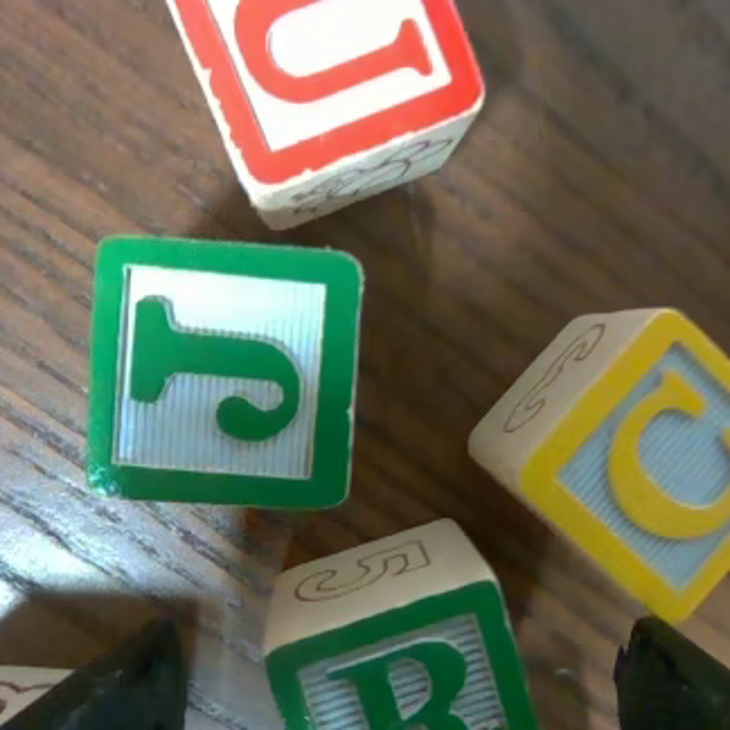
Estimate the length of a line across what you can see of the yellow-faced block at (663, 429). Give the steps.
Physical span ≈ 2.9 cm
Opposite edges: (569, 536), (727, 358)
Apparent span = √((727 − 569)² + (536 − 358)²) = 238 px
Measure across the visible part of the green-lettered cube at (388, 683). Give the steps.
Physical span ≈ 2.9 cm
Opposite edges: (285, 716), (515, 644)
Apparent span = √((515 − 285)² + (716 − 644)²) = 241 px
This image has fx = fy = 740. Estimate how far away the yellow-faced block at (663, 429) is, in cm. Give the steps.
Distance from the camera = focal length × physical span ÷ apparent span = 740 × 2.9 ÷ 238 = 9.0 cm
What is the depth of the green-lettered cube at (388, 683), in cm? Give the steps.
Distance from the camera = focal length × physical span ÷ apparent span = 740 × 2.9 ÷ 241 = 8.9 cm
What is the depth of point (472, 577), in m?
0.09
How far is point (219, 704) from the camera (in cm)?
11.7
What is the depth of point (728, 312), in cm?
12.0
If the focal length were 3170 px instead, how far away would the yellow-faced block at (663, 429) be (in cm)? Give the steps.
Distance from the camera = focal length × physical span ÷ apparent span = 3170 × 2.9 ÷ 238 = 38.6 cm
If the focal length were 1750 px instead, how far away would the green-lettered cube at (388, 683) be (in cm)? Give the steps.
Distance from the camera = focal length × physical span ÷ apparent span = 1750 × 2.9 ÷ 241 = 21.1 cm
